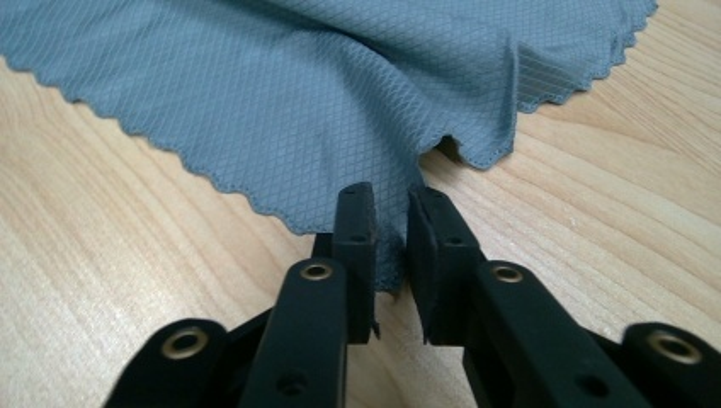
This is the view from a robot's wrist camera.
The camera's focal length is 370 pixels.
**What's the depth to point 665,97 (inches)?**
It's roughly 5.8 in from the lens.

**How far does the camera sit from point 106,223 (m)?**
I'd say 0.111 m.

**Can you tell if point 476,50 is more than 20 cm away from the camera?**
No.

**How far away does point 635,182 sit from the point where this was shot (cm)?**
Approximately 12.8 cm.

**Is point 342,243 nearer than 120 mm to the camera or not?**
Yes.

